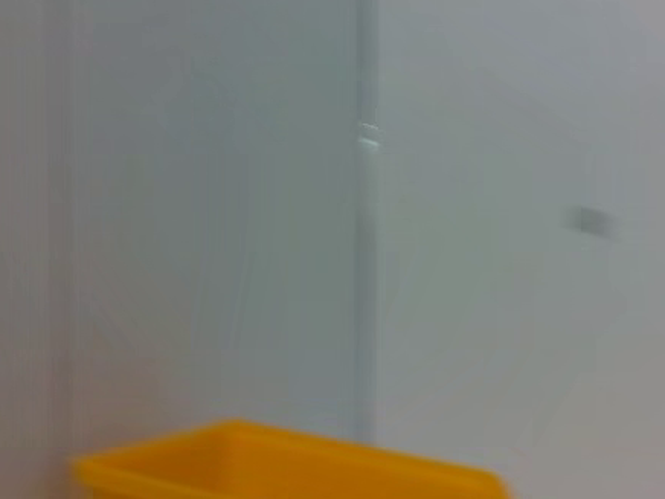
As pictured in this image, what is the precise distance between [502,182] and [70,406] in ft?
1.48

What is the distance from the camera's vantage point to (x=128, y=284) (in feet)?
1.86

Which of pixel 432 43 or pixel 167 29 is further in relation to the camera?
pixel 432 43

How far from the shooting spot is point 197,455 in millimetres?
569

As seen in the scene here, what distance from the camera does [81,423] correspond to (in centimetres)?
53.1

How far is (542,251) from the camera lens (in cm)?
81.5

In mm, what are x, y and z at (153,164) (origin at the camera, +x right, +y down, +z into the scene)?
(-114, -55, 587)

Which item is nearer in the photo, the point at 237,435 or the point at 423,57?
the point at 237,435

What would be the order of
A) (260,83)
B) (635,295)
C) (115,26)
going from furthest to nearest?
(635,295) → (260,83) → (115,26)

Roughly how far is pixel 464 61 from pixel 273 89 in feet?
0.68

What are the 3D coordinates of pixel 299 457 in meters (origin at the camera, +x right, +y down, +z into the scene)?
(-0.020, 0.127, 0.572)

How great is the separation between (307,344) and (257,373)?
0.08 meters

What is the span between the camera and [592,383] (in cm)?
80.1

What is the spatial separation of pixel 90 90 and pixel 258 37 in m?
0.20

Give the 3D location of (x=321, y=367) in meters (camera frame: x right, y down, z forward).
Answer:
(-0.010, 0.101, 0.799)

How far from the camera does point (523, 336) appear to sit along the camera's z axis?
2.699 ft

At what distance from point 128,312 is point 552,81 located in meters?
0.44

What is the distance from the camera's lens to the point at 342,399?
83.8 cm

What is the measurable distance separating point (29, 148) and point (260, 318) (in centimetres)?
26.2

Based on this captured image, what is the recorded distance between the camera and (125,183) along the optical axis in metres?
0.56

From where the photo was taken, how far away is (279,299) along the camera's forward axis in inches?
28.89

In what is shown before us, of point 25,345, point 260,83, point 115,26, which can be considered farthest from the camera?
point 260,83

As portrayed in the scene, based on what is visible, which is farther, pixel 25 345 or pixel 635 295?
pixel 635 295
